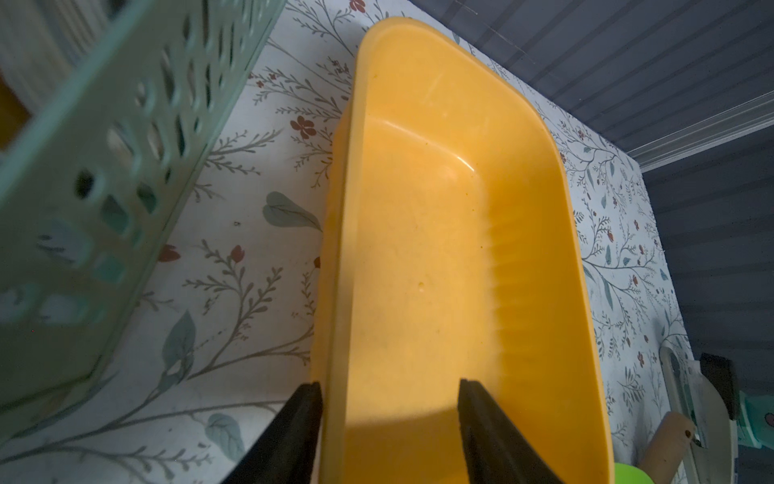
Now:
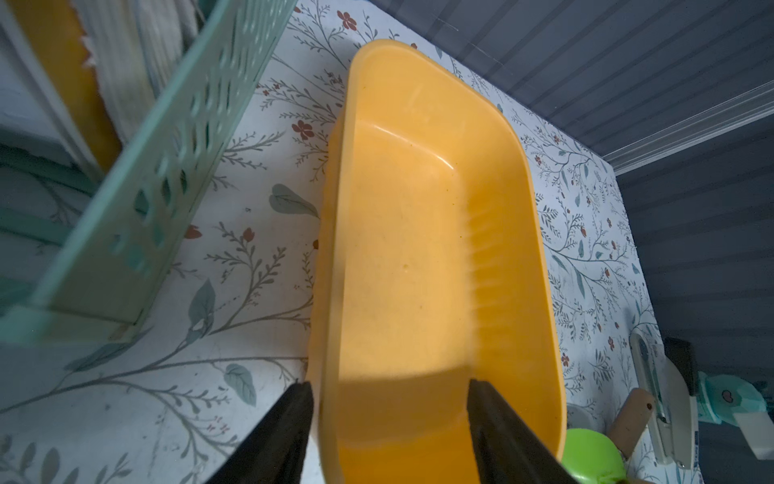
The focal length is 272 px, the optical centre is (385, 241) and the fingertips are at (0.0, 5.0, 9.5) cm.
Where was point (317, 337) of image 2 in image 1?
[319, 370]
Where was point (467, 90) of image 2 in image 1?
[494, 79]
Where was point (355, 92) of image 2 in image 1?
[365, 81]
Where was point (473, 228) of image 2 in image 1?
[495, 237]
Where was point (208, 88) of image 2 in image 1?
[171, 75]
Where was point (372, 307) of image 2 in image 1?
[383, 335]
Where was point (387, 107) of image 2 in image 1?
[401, 99]
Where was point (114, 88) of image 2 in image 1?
[14, 62]
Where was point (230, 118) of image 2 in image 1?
[215, 114]
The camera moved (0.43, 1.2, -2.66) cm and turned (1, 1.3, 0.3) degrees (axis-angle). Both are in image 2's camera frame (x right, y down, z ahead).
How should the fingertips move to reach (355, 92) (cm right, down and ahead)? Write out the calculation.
In image 1: (365, 81)
Lens distortion: small
Without the rotation = (365, 81) rotated by (-1, -1.3, -0.3) degrees = (358, 87)
Shift in y = 87 - 92 = -5 px, too small to triangulate
Depth ≈ 14.2 cm
Right of the camera ≈ -1.6 cm
Down from the camera ≈ -7.3 cm
Offset = (right, down, depth) - fingertips = (-1.6, -7.3, 14.2) - (0.0, 5.0, 9.5) = (-1.6, -12.3, 4.7) cm
Between the fingers? no
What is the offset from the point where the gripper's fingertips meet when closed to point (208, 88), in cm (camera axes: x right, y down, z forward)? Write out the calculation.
In image 1: (171, 75)
Lens distortion: small
Without the rotation = (171, 75) rotated by (-1, -1.3, -0.3) degrees = (162, 80)
Shift in x = 162 - 208 = -46 px
Pixels from centre = 162 - 385 = -223 px
Depth = (focal length * move right - pixels from centre * move ahead) / shift = (272 * 0.43 - (-223) * (-2.66)) / (-46) = (116.96 - 593.18) / (-46) = -476.22 / (-46) = 10.4 cm
Right of the camera ≈ -6.8 cm
Down from the camera ≈ -5.6 cm
Offset = (right, down, depth) - fingertips = (-6.8, -5.6, 10.4) - (0.0, 5.0, 9.5) = (-6.8, -10.6, 0.9) cm
Between the fingers? no
